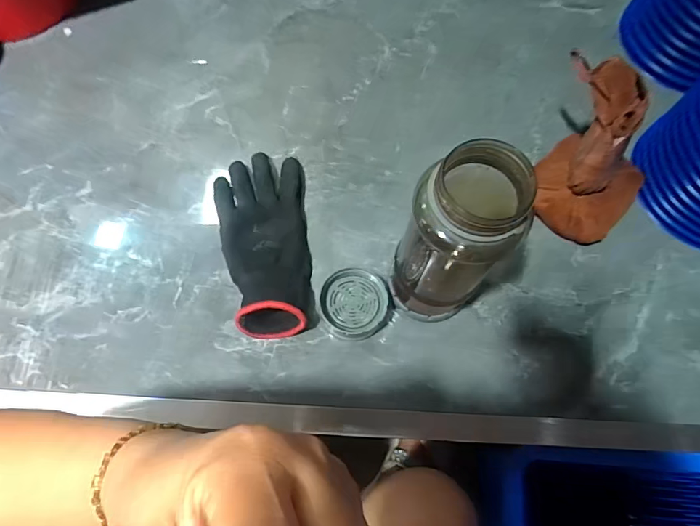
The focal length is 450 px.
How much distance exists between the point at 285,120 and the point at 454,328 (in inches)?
11.78

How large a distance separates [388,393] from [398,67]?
0.384 m

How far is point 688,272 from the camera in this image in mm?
460

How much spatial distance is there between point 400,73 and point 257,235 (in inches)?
10.67

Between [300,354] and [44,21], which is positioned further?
[44,21]

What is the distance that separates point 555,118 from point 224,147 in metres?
0.385

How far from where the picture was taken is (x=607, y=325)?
0.448 meters

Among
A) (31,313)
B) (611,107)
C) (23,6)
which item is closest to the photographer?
(611,107)

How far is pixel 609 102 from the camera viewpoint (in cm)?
40.1

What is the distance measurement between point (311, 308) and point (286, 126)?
0.217 meters

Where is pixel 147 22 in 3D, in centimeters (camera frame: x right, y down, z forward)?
(-25.4, -30.1, 56.5)

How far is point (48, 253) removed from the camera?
0.464 meters

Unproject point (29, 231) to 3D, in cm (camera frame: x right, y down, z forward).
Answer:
(-33.4, -3.3, 47.0)

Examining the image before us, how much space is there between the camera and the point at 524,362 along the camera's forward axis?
0.438 meters

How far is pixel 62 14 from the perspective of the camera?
21.88 inches

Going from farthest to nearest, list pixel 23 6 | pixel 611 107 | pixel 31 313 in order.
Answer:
pixel 23 6
pixel 31 313
pixel 611 107

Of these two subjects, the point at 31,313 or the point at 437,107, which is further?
the point at 437,107

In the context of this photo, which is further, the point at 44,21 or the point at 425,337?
the point at 44,21

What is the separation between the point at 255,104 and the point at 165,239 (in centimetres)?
18.8

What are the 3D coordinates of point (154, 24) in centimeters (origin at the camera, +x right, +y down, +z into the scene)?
(-24.5, -29.8, 56.4)

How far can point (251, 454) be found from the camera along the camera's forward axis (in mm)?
125

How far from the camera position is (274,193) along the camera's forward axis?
475mm

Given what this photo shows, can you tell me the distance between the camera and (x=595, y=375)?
43.0 centimetres
